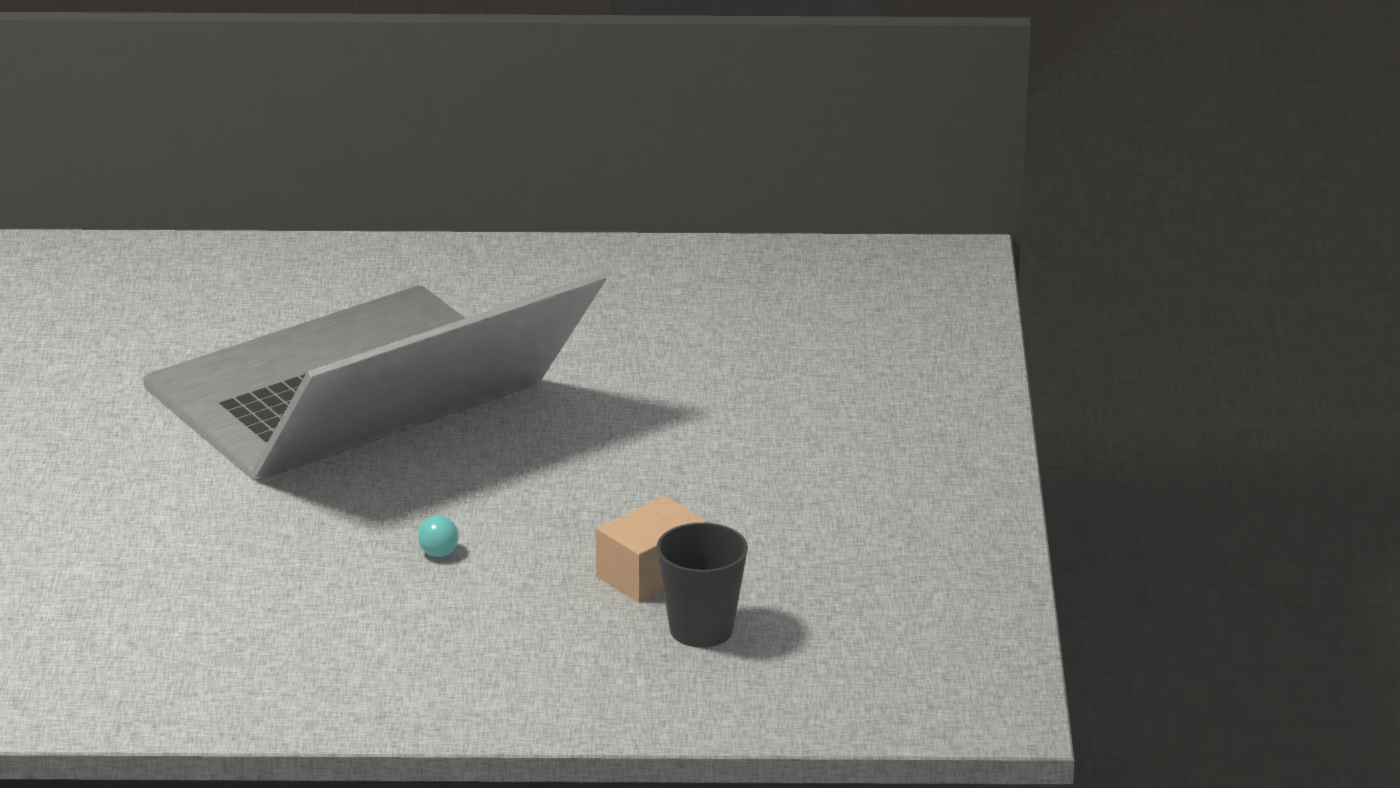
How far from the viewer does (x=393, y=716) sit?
4.272 m

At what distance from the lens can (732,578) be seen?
4.335 meters

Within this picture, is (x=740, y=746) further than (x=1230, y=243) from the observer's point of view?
No

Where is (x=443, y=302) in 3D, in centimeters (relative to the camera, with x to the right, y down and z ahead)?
(-26.9, -9.6, 490.8)

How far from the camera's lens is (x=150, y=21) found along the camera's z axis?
4937 mm

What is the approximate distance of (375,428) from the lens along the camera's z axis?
4.664 m

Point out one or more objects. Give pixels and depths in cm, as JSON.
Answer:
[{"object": "box", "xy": [637, 546], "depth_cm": 442.1}, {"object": "laptop", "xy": [370, 383], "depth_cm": 454.0}]

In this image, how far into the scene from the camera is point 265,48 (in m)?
4.953

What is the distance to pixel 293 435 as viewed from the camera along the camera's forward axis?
4.562 metres

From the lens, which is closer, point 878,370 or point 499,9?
point 878,370

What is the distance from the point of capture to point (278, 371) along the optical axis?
15.691 feet

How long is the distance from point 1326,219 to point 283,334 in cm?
202.8

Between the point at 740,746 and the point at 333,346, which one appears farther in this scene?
the point at 333,346

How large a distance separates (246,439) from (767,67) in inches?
28.29

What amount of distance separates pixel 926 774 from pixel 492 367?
71.2 centimetres

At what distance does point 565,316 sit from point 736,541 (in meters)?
0.389

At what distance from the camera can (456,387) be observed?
4.676 meters

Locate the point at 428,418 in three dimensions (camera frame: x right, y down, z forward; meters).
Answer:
(-0.274, 0.025, 4.717)
